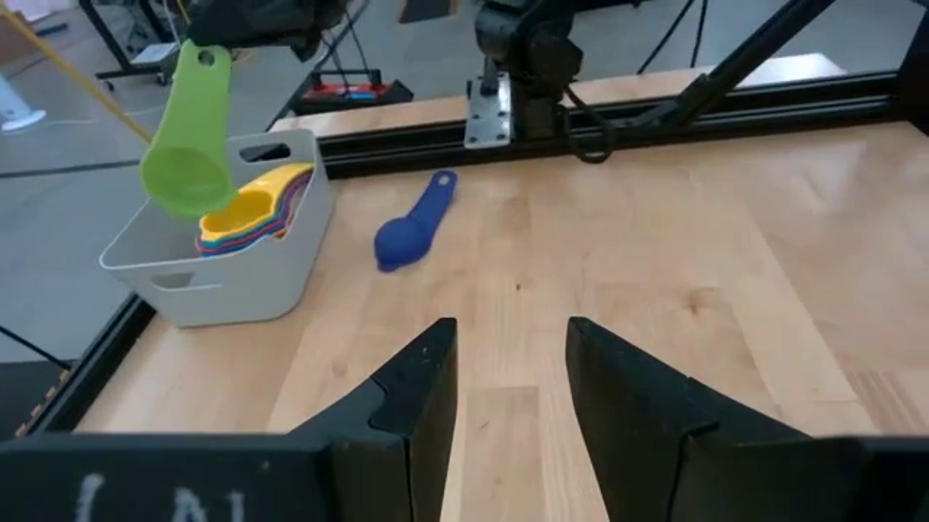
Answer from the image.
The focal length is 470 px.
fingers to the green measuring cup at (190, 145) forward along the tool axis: 236 mm
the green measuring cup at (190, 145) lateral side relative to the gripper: left
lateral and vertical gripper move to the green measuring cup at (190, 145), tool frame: 204 mm to the left and 23 mm up
